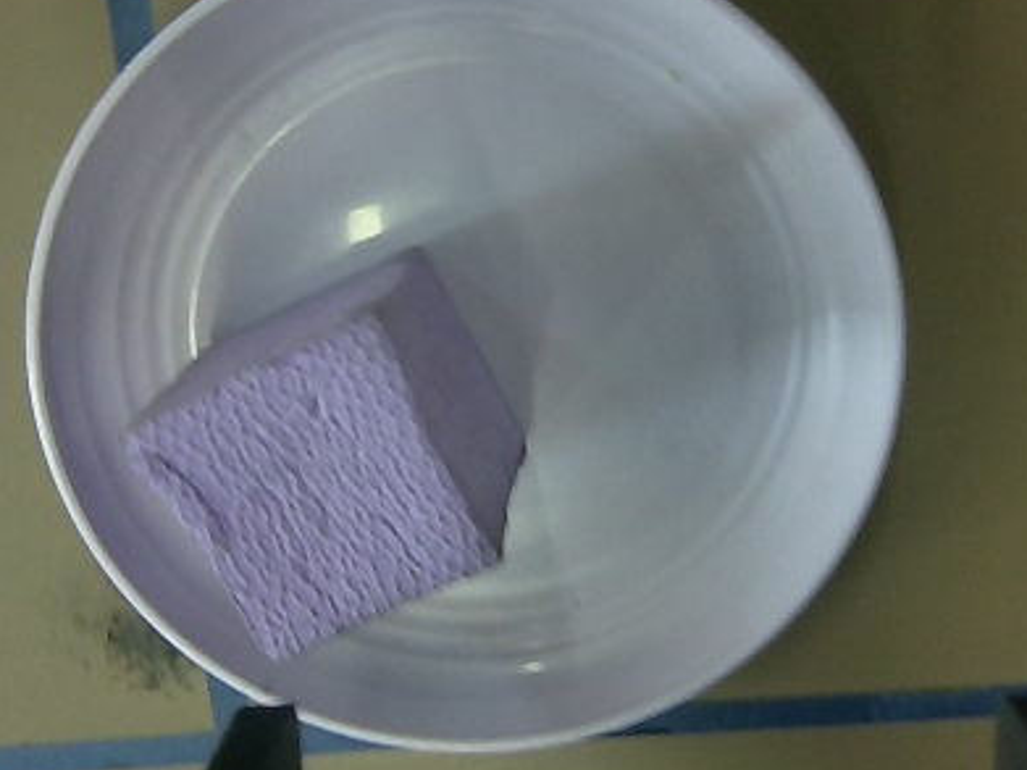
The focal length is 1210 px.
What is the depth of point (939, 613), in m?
0.322
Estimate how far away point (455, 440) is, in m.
0.241
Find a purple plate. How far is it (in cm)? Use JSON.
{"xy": [747, 193], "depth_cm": 28.6}
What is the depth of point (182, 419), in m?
0.224
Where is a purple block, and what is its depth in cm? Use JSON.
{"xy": [329, 479], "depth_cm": 22.5}
